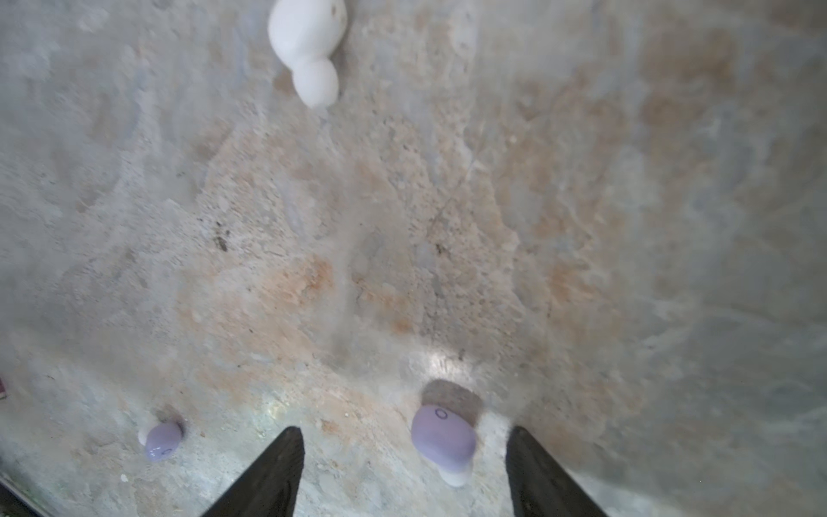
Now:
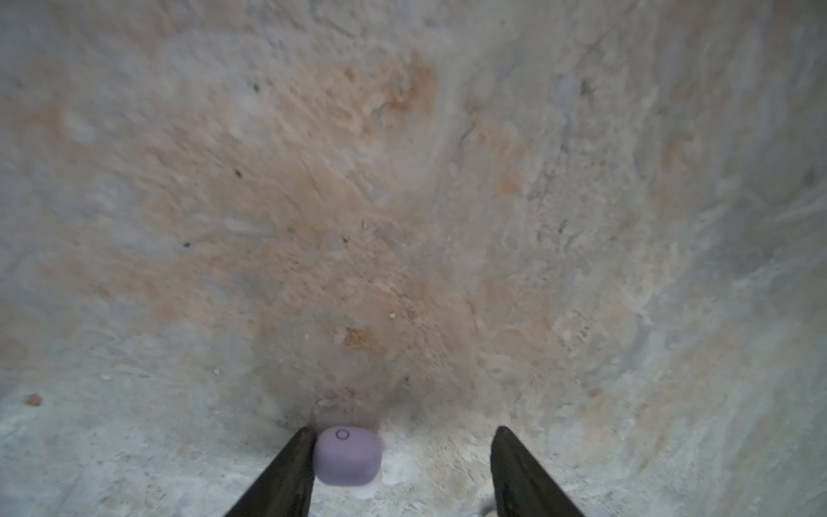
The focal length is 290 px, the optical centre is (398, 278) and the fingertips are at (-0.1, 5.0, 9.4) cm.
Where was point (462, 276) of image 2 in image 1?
[386, 391]
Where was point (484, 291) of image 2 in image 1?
[408, 405]
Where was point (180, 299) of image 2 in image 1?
[241, 393]
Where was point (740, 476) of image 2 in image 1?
out of view
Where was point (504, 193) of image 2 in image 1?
[399, 331]
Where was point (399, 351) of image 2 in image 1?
[358, 441]
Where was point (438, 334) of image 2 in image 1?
[382, 433]
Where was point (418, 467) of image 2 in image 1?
out of view
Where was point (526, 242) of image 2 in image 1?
[431, 367]
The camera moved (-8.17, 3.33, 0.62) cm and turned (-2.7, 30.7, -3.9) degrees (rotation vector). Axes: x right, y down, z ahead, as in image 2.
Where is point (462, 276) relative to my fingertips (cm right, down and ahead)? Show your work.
Same point in image 1: (386, 391)
Lens distortion: small
Corrected for the turn = (386, 391) rotated by (2.7, -30.7, 3.9) degrees = (202, 389)
Shift in x = 202 - 462 = -260 px
Pixels from centre = 202 - 398 = -196 px
Depth = (focal length · move right - pixels from centre · move ahead) / shift = (290 · (-8.17) - (-196) · 0.62) / (-260) = (-2369.3 - (-121.52)) / (-260) = -2247.78 / (-260) = 8.6 cm
Right of the camera = (x - centre x) · depth / focal length = (462 - 398) · 8.6 / 290 = 1.9 cm
Down from the camera = (y - centre y) · depth / focal length = (276 - 278) · 8.6 / 290 = -0.1 cm
From the fingertips = (right, down, depth) - fingertips = (1.9, -0.1, 8.6) - (-0.1, 5.0, 9.4) = (2.0, -5.1, -0.8) cm
Would the fingertips close on that exact spot? no
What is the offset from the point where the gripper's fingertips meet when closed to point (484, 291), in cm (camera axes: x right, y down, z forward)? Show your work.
Same point in image 1: (408, 405)
Lens distortion: small
Corrected for the turn = (408, 405) rotated by (2.7, -30.7, 3.9) degrees = (231, 401)
Shift in x = 231 - 484 = -253 px
Pixels from centre = 231 - 398 = -167 px
Depth = (focal length · move right - pixels from centre · move ahead) / shift = (290 · (-8.17) - (-167) · 0.62) / (-253) = (-2369.3 - (-103.54)) / (-253) = -2265.76 / (-253) = 9.0 cm
Right of the camera = (x - centre x) · depth / focal length = (484 - 398) · 9.0 / 290 = 2.7 cm
Down from the camera = (y - centre y) · depth / focal length = (291 - 278) · 9.0 / 290 = 0.4 cm
From the fingertips = (right, down, depth) - fingertips = (2.7, 0.4, 9.0) - (-0.1, 5.0, 9.4) = (2.8, -4.6, -0.4) cm
Would the fingertips close on that exact spot? no
